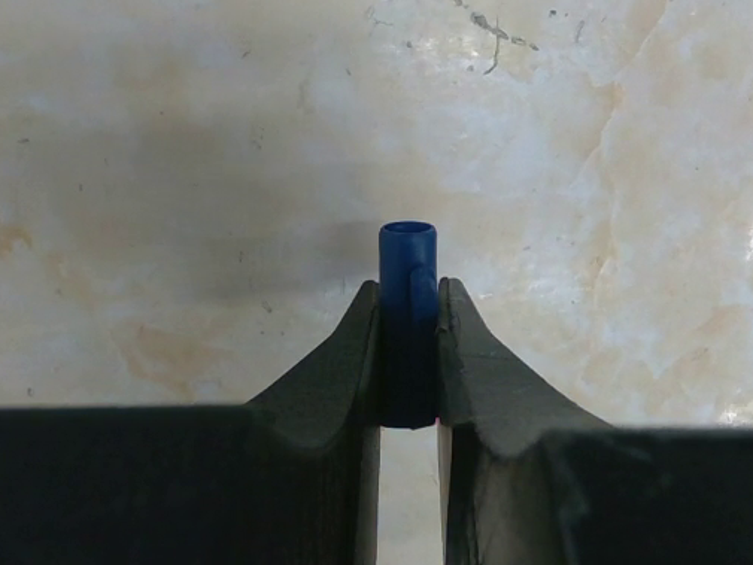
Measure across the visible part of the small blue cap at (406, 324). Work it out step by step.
True span: about 1.0 cm
Opposite edges: (382, 325), (437, 324)
Span in pixels = sqrt((437 - 382)^2 + (325 - 324)^2) = 55 px
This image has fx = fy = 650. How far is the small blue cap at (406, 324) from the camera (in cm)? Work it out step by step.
Distance from the camera = focal length * true span / span in pixels = 650 * 1.0 / 55 = 11.8 cm
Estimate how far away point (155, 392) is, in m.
0.162
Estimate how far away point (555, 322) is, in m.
0.175
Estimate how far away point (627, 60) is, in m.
0.153
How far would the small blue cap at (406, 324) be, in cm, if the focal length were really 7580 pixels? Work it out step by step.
Distance from the camera = focal length * true span / span in pixels = 7580 * 1.0 / 55 = 137.8 cm
